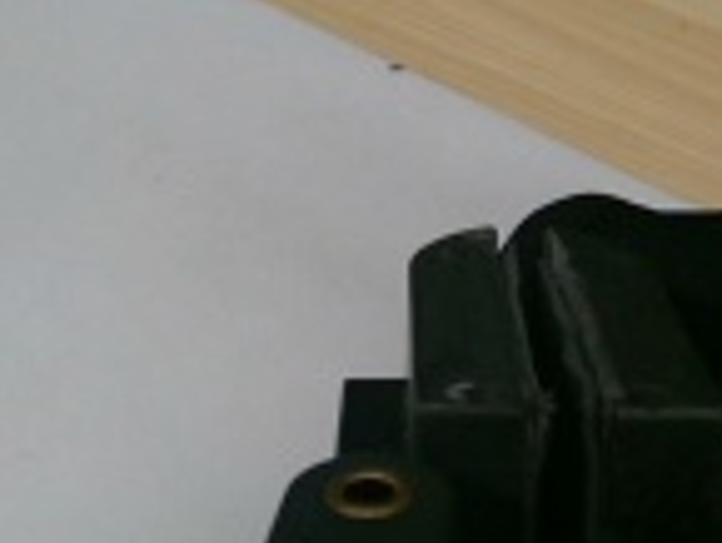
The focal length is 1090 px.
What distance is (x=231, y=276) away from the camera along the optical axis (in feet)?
0.800

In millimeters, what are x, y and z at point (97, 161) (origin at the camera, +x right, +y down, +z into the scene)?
(-65, -27, 269)

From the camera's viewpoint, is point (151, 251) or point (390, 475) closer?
point (390, 475)

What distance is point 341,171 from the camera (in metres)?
0.257

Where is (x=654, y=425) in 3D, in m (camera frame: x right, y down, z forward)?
(0.020, 0.011, 0.074)

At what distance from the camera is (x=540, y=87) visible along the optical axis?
294mm

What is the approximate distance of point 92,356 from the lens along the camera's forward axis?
236mm

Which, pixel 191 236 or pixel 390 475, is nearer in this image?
pixel 390 475

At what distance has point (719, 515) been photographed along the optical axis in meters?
0.066

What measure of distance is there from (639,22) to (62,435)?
0.193m

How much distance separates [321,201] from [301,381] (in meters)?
0.047

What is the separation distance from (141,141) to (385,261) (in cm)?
7.4

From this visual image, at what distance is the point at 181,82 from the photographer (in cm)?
28.2

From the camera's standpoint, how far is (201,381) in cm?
22.9

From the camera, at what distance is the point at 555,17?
0.310m

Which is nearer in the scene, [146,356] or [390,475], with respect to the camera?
[390,475]

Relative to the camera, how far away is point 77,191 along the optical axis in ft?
0.867

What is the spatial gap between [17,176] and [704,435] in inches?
8.89

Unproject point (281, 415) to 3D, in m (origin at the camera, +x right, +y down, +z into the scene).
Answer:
(-0.016, 0.029, 0.222)

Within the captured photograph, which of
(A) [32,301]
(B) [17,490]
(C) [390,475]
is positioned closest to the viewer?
(C) [390,475]

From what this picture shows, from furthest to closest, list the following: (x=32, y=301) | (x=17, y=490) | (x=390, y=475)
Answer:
(x=32, y=301) > (x=17, y=490) > (x=390, y=475)

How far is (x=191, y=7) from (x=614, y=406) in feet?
0.808

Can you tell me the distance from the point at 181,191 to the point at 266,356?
5.2 centimetres
